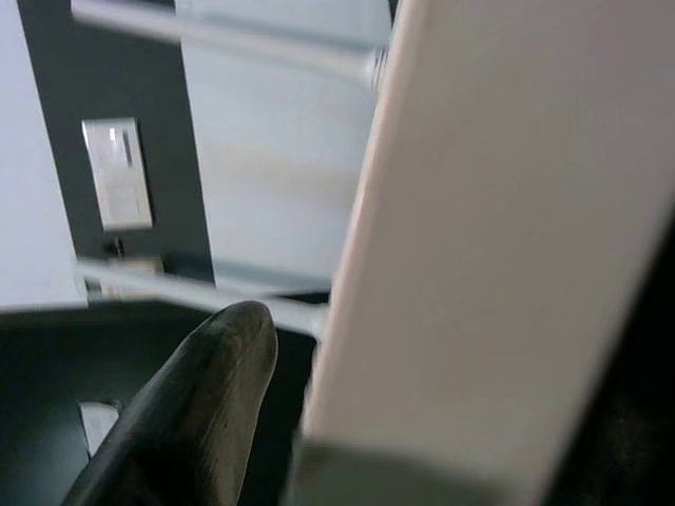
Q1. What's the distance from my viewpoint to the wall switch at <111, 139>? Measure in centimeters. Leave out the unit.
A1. 63.0

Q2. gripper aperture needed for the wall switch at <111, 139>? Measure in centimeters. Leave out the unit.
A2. 7.9

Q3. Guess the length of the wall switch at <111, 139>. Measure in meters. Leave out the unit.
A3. 0.166

